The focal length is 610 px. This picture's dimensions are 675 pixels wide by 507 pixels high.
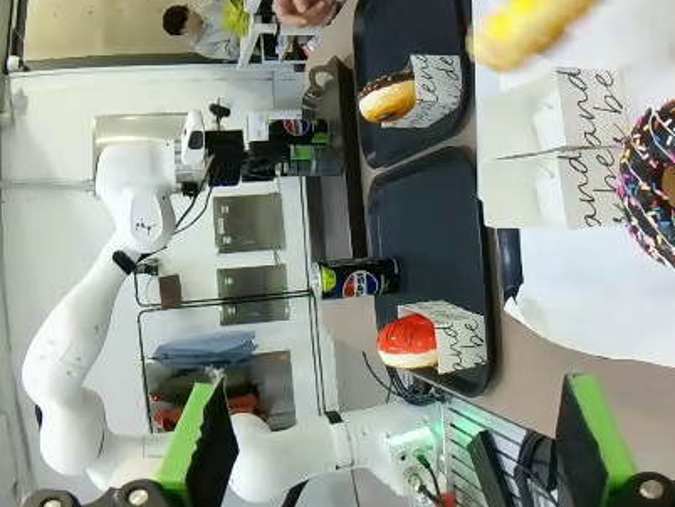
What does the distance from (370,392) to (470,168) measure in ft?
10.81

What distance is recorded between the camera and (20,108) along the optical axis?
3650 millimetres

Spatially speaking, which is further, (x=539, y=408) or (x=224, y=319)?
(x=224, y=319)

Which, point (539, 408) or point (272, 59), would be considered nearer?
point (539, 408)

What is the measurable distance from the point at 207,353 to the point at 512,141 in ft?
12.40

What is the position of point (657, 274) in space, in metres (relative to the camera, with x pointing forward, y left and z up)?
(0.351, -0.203, -0.016)

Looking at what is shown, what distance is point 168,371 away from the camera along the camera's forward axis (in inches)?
154.22

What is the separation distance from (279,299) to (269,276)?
173 millimetres

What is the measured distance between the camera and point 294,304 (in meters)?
4.11

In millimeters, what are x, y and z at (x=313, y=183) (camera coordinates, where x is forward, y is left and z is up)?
(1239, 50, 142)

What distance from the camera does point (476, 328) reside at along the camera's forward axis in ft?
1.95

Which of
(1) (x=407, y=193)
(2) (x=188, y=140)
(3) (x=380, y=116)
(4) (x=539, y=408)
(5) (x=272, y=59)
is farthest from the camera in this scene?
(5) (x=272, y=59)

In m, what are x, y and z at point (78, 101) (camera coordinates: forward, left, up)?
(3.738, 1.751, 0.990)

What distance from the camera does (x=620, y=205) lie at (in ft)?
1.08

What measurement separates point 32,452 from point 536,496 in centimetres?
378.8

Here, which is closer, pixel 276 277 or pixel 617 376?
pixel 617 376

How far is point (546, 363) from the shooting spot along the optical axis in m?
0.50

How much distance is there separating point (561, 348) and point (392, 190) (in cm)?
39.5

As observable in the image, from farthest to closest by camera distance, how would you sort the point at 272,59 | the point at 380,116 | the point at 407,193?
the point at 272,59 → the point at 407,193 → the point at 380,116

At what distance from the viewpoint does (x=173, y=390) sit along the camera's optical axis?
392.9cm

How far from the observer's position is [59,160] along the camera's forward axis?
371.9 centimetres

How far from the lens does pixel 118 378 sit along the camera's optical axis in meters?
3.82

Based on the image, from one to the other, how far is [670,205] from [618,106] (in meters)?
0.10
